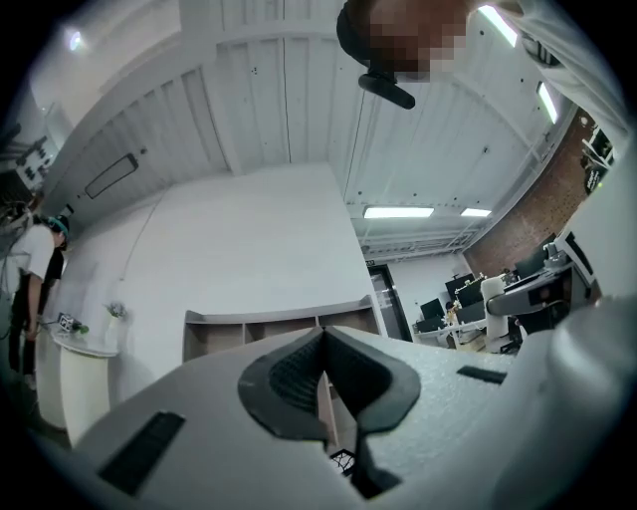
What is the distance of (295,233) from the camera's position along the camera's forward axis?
100.9 centimetres

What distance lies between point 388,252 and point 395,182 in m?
2.207

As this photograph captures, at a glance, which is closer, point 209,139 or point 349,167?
point 209,139

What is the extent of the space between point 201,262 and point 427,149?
9.069ft

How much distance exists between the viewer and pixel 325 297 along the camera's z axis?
0.791 metres

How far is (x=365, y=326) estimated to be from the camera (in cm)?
71.2

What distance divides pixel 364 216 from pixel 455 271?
14.519 feet

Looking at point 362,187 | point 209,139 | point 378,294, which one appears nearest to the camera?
point 209,139

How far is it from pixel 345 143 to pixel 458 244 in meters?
5.074

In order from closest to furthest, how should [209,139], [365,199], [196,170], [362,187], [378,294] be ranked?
[209,139], [196,170], [362,187], [365,199], [378,294]

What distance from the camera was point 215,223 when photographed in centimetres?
102.8

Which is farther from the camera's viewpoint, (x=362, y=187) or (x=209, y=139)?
(x=362, y=187)

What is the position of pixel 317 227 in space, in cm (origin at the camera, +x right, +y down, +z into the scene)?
(-2.2, -18.5, 104.7)

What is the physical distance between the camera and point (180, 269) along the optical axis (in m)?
0.804

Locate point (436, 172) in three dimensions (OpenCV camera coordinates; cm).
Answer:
(183.6, -128.2, 185.6)

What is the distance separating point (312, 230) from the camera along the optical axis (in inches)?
40.53

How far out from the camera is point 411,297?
3.502 m

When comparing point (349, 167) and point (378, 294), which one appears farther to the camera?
point (378, 294)

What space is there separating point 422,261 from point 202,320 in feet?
16.624

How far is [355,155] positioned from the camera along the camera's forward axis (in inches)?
63.24

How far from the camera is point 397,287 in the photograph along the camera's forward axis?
143.70 inches

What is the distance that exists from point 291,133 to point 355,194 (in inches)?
48.37

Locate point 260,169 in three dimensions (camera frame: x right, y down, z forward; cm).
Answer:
(-65.7, -92.4, 146.2)
